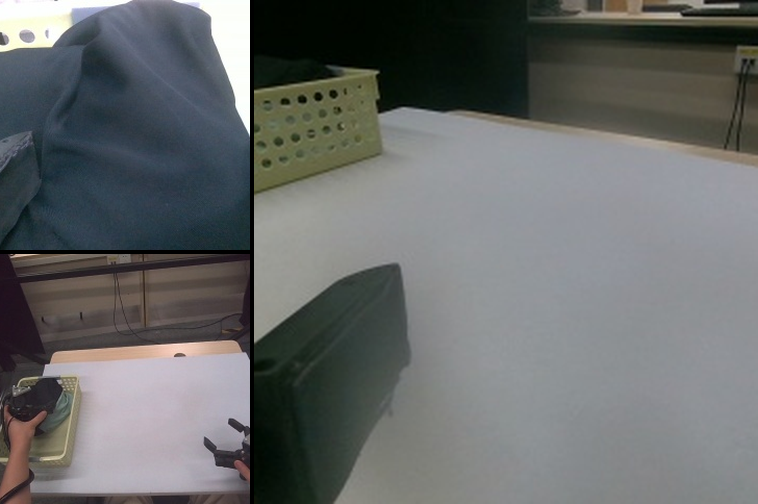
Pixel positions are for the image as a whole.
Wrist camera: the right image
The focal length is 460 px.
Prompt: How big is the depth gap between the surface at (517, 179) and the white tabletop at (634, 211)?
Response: Approximately 76 mm.

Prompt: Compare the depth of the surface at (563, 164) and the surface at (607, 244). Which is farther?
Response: It would be the surface at (563, 164).

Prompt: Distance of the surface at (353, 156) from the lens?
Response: I'd say 494 mm.

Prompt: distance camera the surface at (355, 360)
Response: Somewhere near 73 mm.

